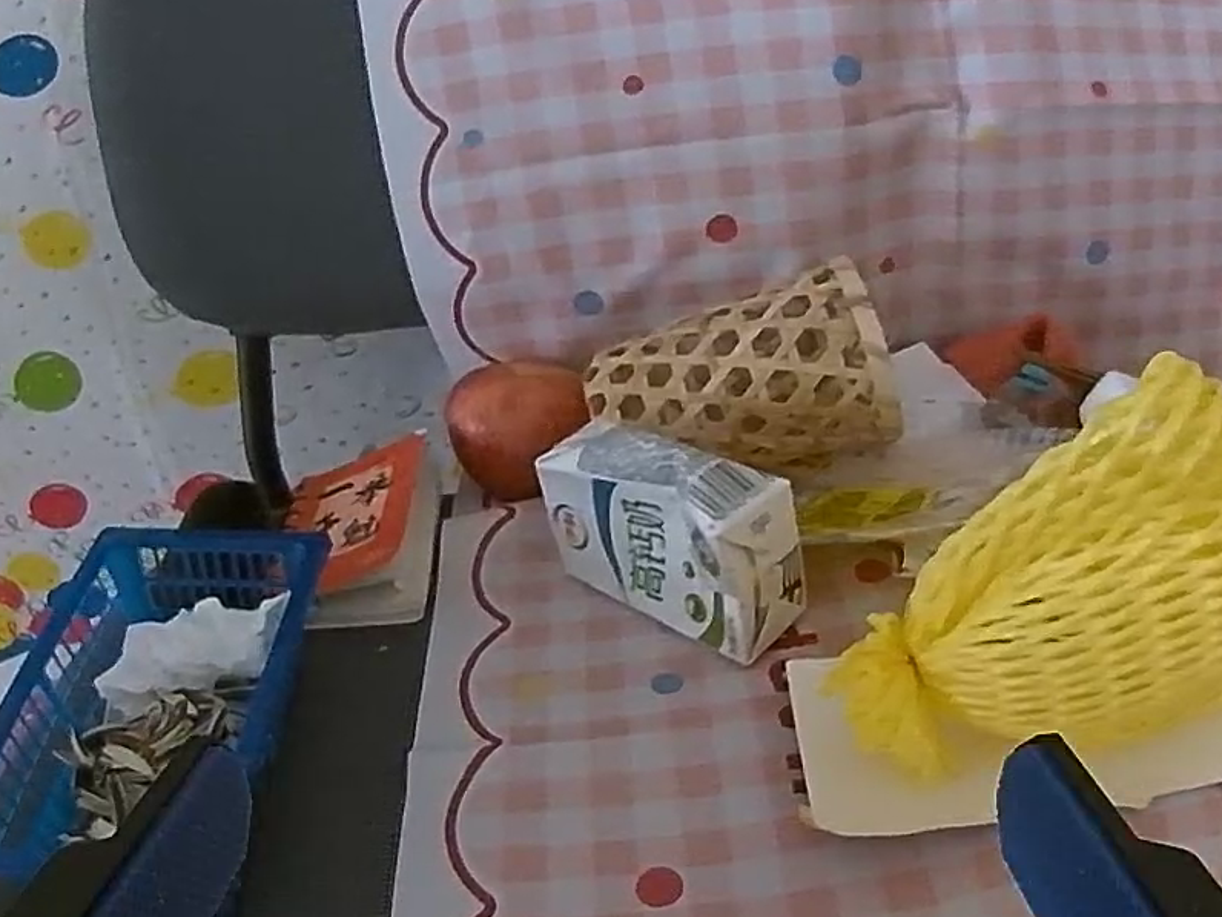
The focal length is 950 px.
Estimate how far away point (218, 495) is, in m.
0.452
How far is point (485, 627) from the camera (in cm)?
40.3
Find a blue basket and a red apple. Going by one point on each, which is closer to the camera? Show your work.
Blue basket: at (8, 816), depth ≈ 26.1 cm
Red apple: at (511, 413), depth ≈ 46.2 cm
Comparison: 26.1 < 46.2
Closer: blue basket
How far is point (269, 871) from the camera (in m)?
0.300
